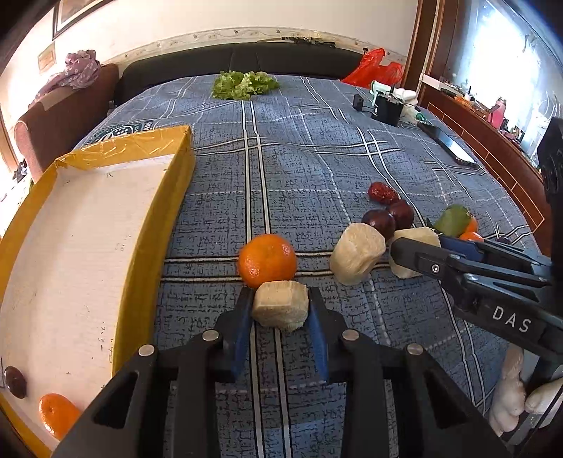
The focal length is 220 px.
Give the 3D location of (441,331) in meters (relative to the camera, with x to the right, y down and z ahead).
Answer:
(0.119, 0.069, 0.115)

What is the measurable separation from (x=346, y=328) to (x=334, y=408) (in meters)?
0.055

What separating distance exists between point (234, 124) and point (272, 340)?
0.268 meters

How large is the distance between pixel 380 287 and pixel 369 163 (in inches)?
6.45

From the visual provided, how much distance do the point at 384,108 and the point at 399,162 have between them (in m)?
0.168

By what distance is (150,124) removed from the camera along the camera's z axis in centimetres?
25.5

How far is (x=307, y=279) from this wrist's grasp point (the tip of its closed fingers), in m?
0.021

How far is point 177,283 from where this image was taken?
5.05 inches

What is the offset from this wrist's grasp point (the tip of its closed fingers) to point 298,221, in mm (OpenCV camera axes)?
(14, -47, 39)

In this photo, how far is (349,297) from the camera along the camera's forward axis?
132 millimetres

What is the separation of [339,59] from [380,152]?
135.5 centimetres

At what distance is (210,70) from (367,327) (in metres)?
1.495

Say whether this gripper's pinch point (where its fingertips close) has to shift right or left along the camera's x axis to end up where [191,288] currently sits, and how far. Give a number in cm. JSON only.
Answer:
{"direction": "left", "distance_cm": 5.7}

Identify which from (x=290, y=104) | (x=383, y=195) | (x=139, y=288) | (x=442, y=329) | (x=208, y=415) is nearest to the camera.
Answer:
(x=208, y=415)

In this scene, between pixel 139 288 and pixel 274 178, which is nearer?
pixel 139 288

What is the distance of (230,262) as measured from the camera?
142 millimetres

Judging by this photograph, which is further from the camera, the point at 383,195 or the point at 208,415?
the point at 383,195

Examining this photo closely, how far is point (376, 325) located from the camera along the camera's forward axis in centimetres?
12.0

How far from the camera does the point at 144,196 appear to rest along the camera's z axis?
0.568 ft

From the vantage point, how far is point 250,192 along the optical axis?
7.28 inches

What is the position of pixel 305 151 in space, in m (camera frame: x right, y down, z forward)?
(0.027, -0.094, 0.226)

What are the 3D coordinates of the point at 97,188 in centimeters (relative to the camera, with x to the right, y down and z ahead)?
(-20.9, -5.5, 17.6)

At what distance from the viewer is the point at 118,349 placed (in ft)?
0.207

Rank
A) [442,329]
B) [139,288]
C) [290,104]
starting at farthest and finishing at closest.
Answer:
[290,104] > [442,329] > [139,288]

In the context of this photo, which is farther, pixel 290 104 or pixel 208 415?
pixel 290 104

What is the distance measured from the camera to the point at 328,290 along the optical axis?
13.5 cm

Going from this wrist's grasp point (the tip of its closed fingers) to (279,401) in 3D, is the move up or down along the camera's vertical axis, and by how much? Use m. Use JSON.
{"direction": "down", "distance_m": 0.052}
